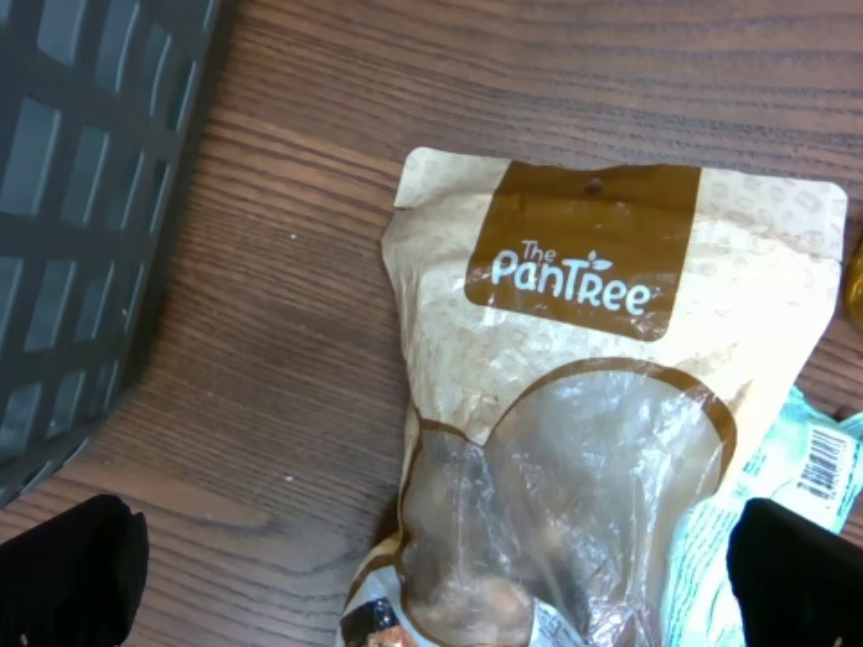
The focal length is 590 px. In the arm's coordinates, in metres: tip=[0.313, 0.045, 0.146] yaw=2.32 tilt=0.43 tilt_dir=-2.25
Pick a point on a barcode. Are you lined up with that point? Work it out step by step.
Barcode: pixel (820, 457)
Spot straight below the gripper: (435, 412)
Error right in the picture ~ 0.144 m
Error up in the picture ~ -0.017 m
Picture right, in the arm's axes = (cos(yaw), sin(yaw)) = (cos(2.32), sin(2.32)) = (-0.681, 0.732)
Picture up, in the arm's axes = (-sin(yaw), cos(yaw)) = (-0.732, -0.681)
Move = error right * picture right + error up * picture up = 0.144 * (-0.681, 0.732) + (-0.017) * (-0.732, -0.681) = (-0.086, 0.117) m
Goal = tip + move = (0.313, 0.045) + (-0.086, 0.117) = (0.227, 0.162) m
Length of the move = sqrt((-0.086)**2 + 0.117**2) = 0.145 m
Lined up (within 0.02 m)? 0.145 >= 0.02, so no
